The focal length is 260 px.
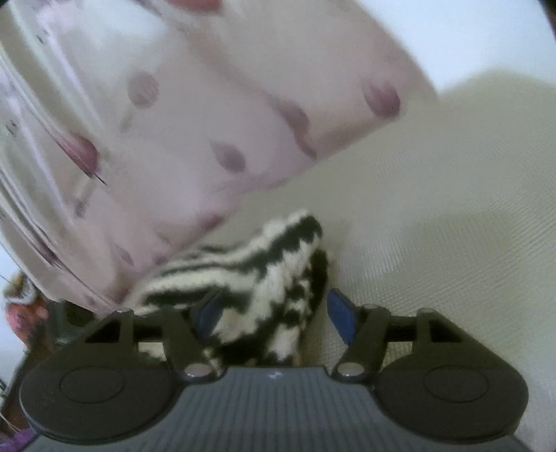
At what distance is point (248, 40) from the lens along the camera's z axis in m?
0.302

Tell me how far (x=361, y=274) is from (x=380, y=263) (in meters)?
0.018

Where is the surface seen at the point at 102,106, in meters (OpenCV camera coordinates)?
(-0.354, -0.257, 0.401)

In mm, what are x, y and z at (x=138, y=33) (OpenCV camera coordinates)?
(-247, -361, 317)

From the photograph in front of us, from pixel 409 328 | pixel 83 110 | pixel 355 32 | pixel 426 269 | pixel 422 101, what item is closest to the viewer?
pixel 409 328

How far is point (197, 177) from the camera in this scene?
0.501 metres

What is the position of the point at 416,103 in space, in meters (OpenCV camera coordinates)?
(0.235, -0.210, 0.340)

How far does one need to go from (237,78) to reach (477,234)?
39.8 cm

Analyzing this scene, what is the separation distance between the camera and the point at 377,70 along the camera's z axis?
32.2 centimetres

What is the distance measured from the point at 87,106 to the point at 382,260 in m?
0.594

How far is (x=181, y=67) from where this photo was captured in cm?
36.2

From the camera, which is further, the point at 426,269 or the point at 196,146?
the point at 196,146

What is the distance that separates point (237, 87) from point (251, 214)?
229mm

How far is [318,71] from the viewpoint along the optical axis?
33.4cm

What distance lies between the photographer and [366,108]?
1.188ft

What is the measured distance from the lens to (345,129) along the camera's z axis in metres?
0.384

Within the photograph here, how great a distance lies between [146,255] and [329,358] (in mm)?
671

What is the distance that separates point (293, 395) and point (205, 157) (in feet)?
1.576

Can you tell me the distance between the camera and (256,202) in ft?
1.644

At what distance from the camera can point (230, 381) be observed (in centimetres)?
5.3

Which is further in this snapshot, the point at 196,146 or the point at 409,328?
the point at 196,146

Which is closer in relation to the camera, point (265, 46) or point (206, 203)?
point (265, 46)

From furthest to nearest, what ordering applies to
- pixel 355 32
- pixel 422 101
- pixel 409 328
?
pixel 422 101 > pixel 355 32 > pixel 409 328
